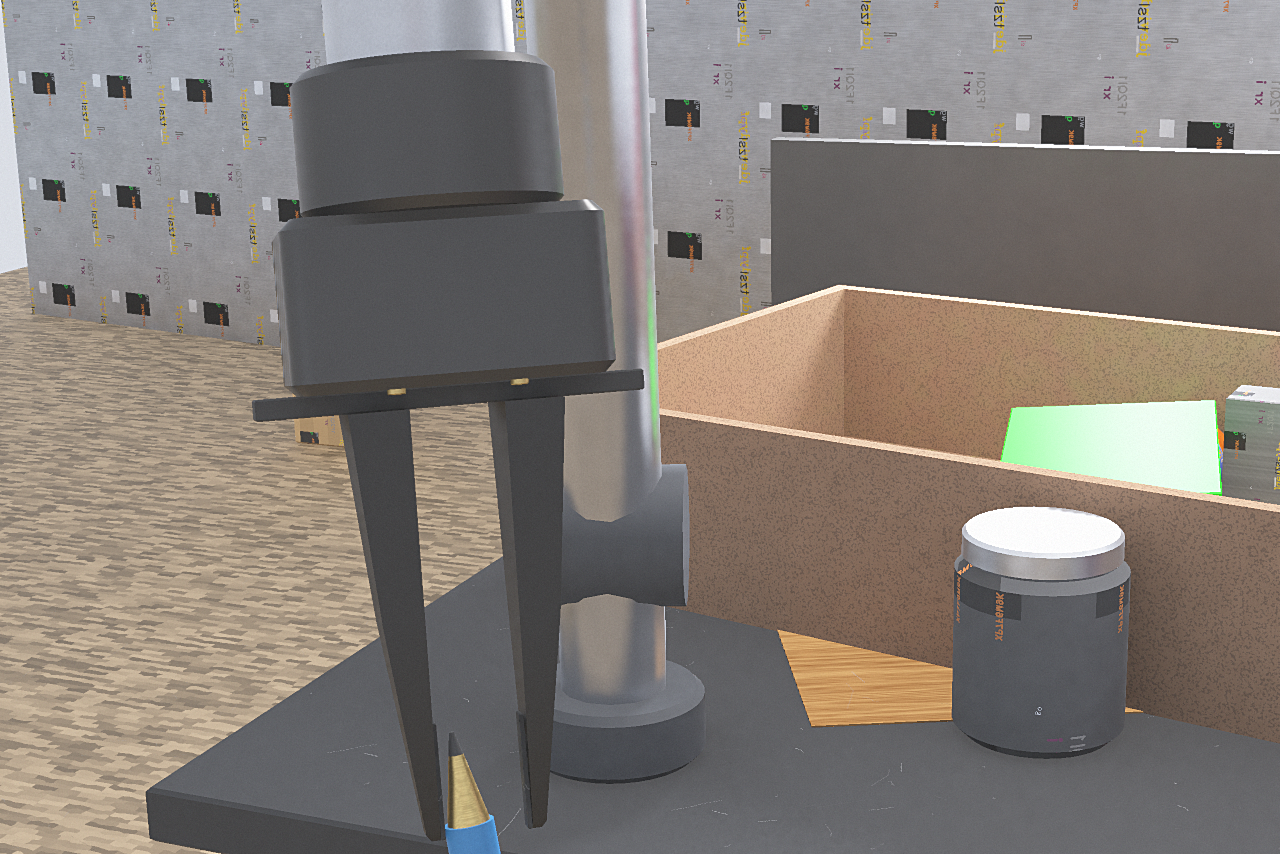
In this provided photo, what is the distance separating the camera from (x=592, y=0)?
86.1 centimetres

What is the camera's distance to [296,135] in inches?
22.21

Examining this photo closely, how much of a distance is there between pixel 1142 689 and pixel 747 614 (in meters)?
0.24

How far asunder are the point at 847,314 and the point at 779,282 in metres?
0.24

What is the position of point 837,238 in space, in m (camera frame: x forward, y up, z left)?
(1.779, 0.164, -0.172)

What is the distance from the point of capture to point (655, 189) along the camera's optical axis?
4772mm

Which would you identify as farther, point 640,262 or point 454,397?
point 640,262

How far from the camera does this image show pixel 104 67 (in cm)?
567.9

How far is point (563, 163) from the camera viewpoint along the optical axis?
0.90 meters

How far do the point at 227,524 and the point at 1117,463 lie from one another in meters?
2.97

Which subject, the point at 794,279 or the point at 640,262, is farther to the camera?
the point at 794,279

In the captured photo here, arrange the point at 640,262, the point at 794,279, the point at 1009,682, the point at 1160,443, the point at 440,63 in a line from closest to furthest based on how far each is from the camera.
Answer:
the point at 440,63
the point at 640,262
the point at 1009,682
the point at 1160,443
the point at 794,279

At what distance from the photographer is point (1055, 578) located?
981 millimetres

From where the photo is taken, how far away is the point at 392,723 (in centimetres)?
107.2

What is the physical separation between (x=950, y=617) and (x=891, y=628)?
3.9cm

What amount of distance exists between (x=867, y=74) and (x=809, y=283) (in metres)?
2.71

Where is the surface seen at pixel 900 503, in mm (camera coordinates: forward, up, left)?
(1123, -42, -143)

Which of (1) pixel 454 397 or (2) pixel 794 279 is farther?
(2) pixel 794 279

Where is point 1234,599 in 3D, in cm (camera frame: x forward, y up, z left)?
(101.9, -8.6, -29.7)

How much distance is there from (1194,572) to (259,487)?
133.07 inches

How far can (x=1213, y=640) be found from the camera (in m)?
1.03

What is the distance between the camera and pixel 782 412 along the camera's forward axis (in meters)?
1.52

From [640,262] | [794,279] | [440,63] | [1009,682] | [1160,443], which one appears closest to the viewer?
[440,63]
